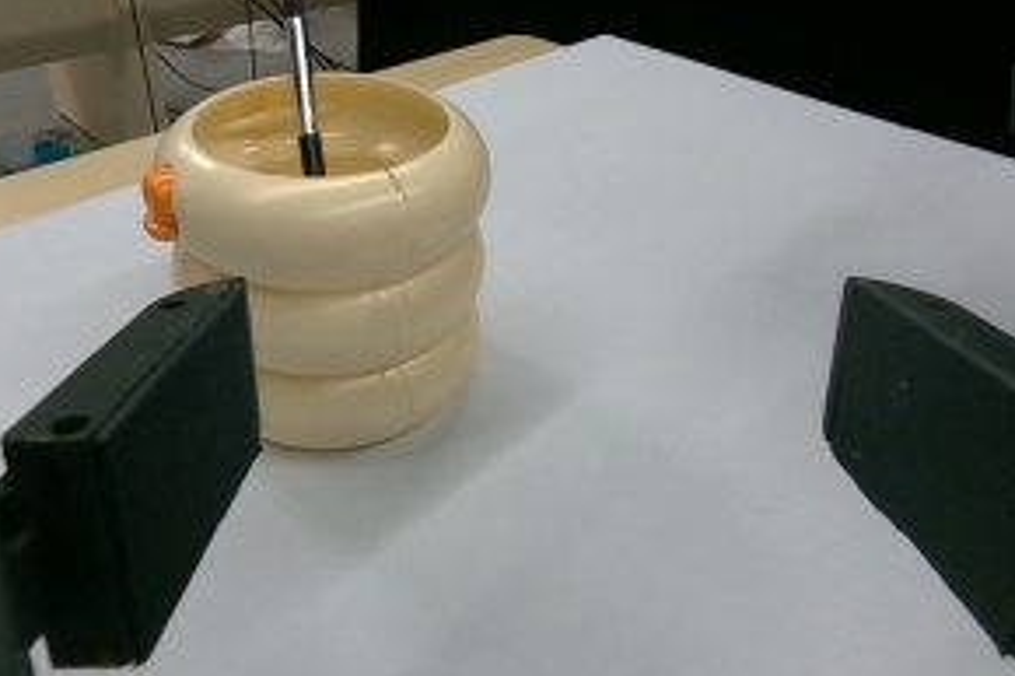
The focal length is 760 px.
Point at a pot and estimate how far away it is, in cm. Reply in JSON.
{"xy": [327, 257], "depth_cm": 20.7}
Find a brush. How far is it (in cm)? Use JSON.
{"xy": [299, 71], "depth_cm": 24.9}
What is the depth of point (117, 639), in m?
0.068
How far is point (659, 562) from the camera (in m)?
0.225
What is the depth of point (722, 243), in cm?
38.0
